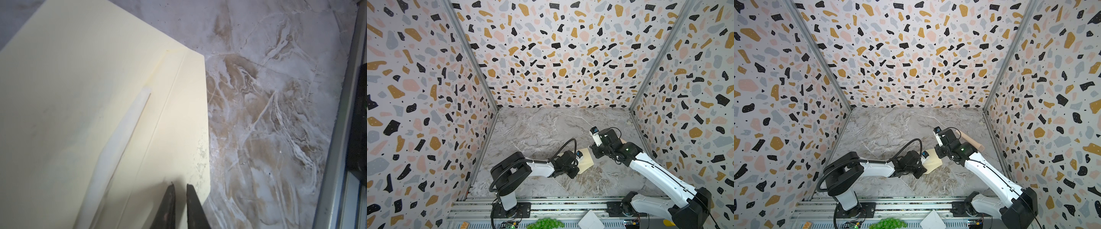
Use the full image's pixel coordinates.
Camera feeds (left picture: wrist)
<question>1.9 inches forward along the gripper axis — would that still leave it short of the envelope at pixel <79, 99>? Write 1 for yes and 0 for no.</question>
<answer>0</answer>
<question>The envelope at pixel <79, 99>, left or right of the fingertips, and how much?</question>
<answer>Left by 3 inches.</answer>
